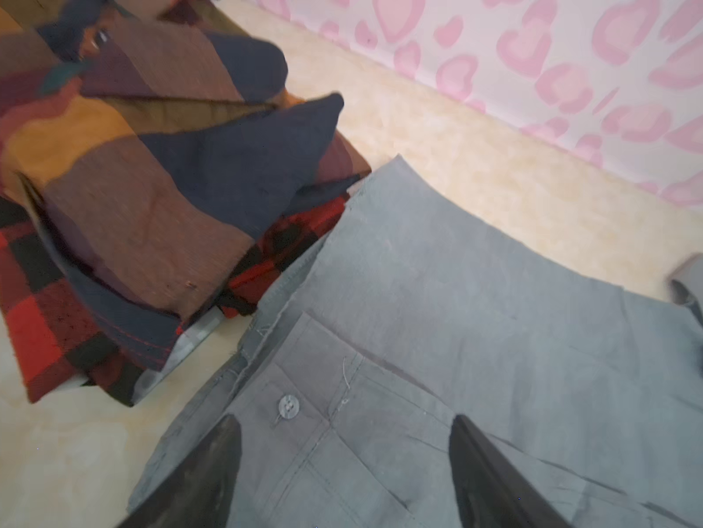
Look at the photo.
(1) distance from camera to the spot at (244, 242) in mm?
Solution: I'd estimate 143 millimeters.
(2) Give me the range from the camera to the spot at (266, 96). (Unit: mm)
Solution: About 214 millimeters.
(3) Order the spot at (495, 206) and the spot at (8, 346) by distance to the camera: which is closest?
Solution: Going with the spot at (8, 346).
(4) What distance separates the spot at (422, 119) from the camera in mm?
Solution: 388 millimeters, roughly.
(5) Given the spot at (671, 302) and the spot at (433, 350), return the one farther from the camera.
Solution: The farther one is the spot at (671, 302).
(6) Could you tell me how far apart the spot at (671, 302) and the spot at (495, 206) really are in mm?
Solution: About 214 millimeters, straight-line.
